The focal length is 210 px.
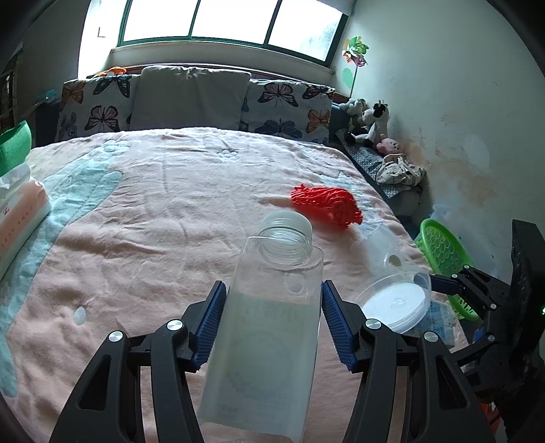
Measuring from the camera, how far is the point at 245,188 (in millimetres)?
315

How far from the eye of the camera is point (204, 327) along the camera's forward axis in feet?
0.26

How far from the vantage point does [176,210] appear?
0.814 ft

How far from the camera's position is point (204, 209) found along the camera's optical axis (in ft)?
0.86

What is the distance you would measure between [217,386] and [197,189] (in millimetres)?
263

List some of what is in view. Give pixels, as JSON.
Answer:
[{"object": "clear squarish plastic bottle", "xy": [269, 327]}]

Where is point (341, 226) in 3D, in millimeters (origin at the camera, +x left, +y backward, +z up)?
(-101, -295, 8)

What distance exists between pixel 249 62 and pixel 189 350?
1.96m

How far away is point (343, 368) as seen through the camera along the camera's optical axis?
0.16 meters

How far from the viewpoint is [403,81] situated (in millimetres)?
913

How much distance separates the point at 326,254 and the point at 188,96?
3.273 feet

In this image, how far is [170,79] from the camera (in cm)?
74.1

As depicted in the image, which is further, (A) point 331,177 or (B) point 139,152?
(A) point 331,177

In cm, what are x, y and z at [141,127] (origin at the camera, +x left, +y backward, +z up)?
(65.3, -80.4, 52.1)

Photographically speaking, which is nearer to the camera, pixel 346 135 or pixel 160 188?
pixel 160 188

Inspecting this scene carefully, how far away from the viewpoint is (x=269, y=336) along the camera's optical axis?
0.303ft

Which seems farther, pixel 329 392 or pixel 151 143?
pixel 151 143

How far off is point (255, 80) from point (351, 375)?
3.974 feet
